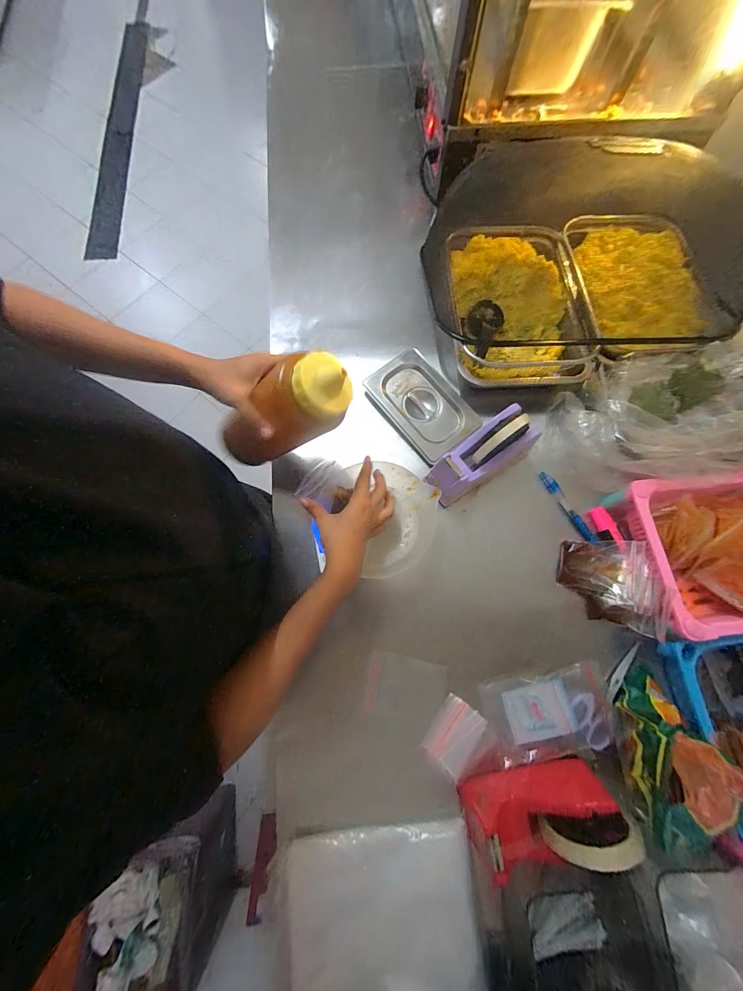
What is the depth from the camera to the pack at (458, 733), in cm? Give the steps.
Edge pixels: (475, 709), (441, 769)
Real size parallel to the image plane ≈ 8.5 cm
Apparent size = √((475 - 441)² + (769 - 709)²) = 69 px
Focal length ≈ 330 px
Depth = focal length · real size / apparent size = 330 · 8.5 / 69 = 40.7 cm
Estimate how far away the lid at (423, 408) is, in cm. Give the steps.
Edge pixels: (384, 365), (457, 445)
Real size parallel to the image plane ≈ 16.9 cm
Apparent size = √((457 - 384)² + (445 - 365)²) = 108 px
Depth = focal length · real size / apparent size = 330 · 16.9 / 108 = 51.6 cm
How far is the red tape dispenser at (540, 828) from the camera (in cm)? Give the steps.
Edge pixels: (467, 827), (637, 827)
Real size parallel to the image plane ≈ 17.7 cm
Apparent size = 637 - 467 = 170 px
Depth = focal length · real size / apparent size = 330 · 17.7 / 170 = 34.4 cm
